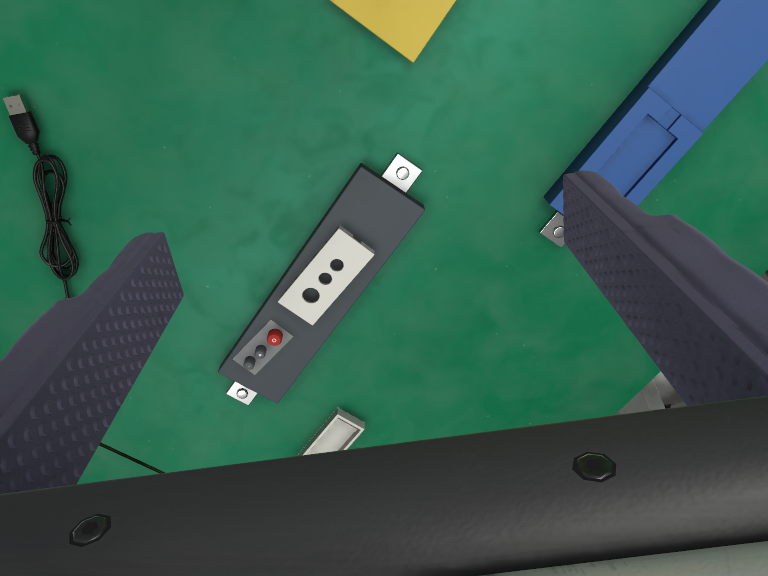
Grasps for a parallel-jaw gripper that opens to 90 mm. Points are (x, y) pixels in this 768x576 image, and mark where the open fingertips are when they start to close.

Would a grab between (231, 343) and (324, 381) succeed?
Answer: No

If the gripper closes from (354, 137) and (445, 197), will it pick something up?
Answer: No

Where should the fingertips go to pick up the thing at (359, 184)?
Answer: [[279, 255], [364, 306]]

